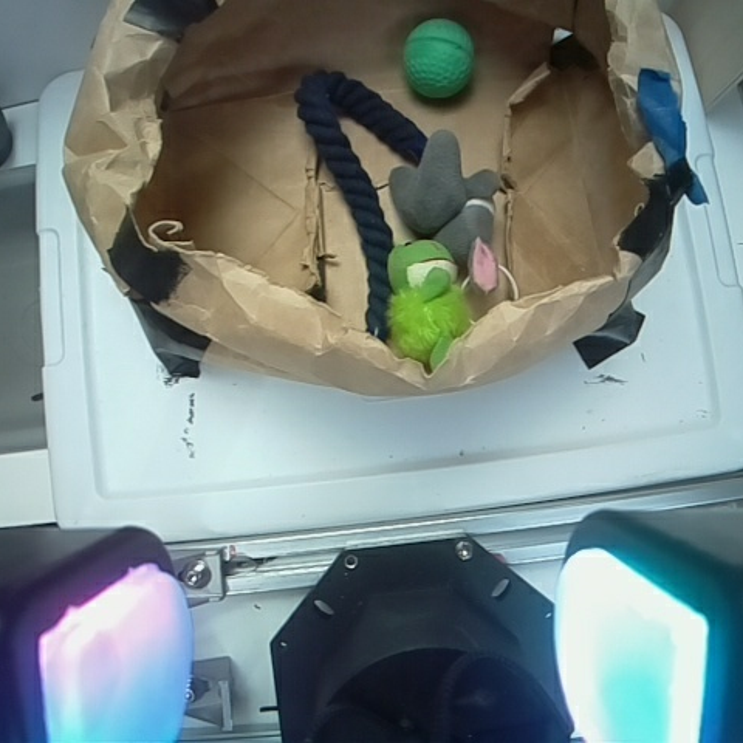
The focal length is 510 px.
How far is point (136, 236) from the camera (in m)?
0.168
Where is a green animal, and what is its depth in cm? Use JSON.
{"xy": [427, 310], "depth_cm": 23.7}
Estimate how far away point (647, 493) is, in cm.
27.5
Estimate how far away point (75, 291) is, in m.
0.291
